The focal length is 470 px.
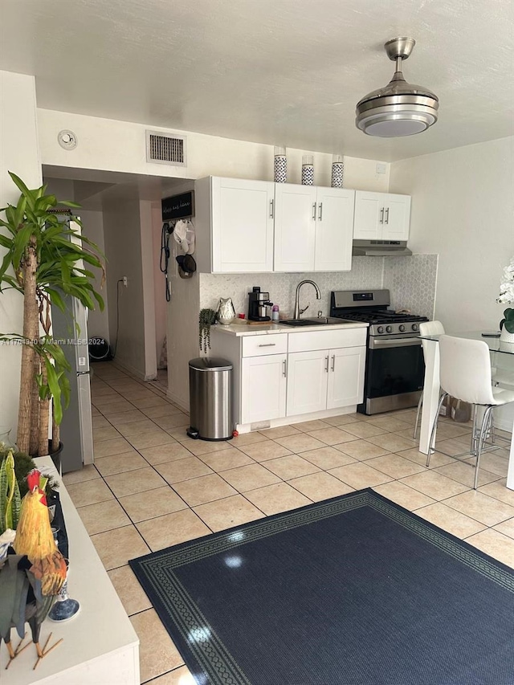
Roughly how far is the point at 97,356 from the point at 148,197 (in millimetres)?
2748

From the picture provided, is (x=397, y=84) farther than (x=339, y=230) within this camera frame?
No

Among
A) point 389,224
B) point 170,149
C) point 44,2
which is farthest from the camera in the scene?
point 389,224

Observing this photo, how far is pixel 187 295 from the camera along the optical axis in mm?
4590

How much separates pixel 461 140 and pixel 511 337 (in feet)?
6.47

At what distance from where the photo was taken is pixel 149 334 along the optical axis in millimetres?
5840

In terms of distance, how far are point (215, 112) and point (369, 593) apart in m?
3.24

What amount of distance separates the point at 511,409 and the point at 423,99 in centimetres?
302

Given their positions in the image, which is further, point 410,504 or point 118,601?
point 410,504

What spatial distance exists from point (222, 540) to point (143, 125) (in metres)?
3.15

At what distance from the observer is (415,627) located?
1.98m

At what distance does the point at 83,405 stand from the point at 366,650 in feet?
7.75

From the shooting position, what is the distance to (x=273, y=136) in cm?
415

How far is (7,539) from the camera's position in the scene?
1433 millimetres

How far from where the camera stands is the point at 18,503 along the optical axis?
161 centimetres

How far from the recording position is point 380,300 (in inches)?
214

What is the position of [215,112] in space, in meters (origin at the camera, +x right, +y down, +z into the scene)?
(-0.30, -1.68, 3.47)

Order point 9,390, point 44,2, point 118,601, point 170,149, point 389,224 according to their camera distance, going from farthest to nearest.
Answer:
point 389,224
point 170,149
point 9,390
point 44,2
point 118,601

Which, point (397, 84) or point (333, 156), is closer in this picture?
point (397, 84)

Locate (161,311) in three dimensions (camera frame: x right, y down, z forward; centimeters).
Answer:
(-131, -43, 645)

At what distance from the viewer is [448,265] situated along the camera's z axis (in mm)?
4754

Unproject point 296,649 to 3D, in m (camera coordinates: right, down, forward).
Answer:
(0.16, 1.20, 1.86)

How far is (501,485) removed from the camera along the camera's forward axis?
10.7 feet
